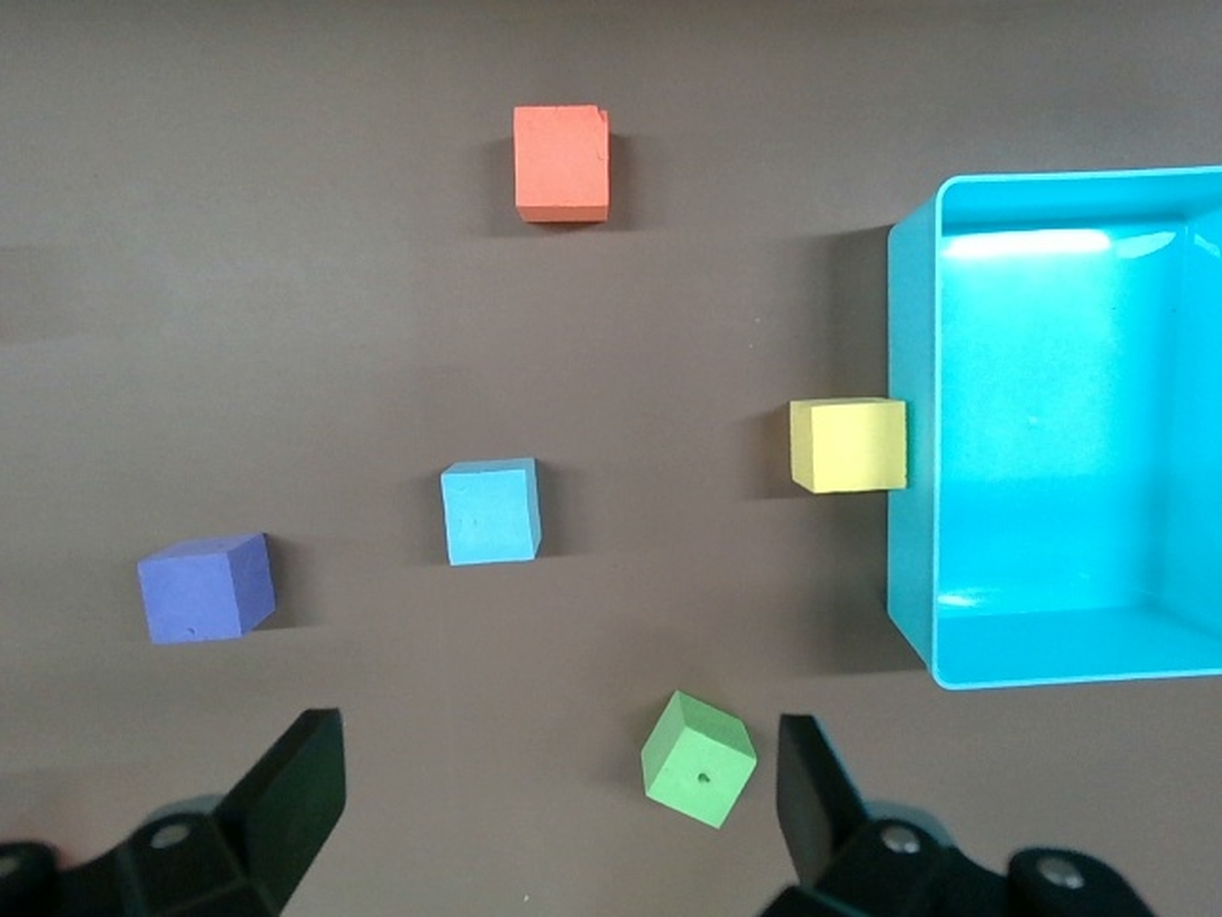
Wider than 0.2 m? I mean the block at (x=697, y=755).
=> No.
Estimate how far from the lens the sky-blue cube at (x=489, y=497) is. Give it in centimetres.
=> 49.7
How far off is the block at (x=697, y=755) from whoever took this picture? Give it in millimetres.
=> 522
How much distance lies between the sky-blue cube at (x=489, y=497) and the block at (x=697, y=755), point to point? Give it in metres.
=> 0.234
